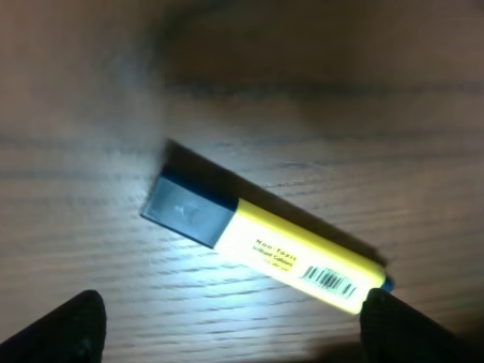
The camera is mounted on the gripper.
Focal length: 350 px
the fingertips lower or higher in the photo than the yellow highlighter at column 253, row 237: lower
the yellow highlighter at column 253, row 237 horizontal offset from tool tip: 0.9 cm right
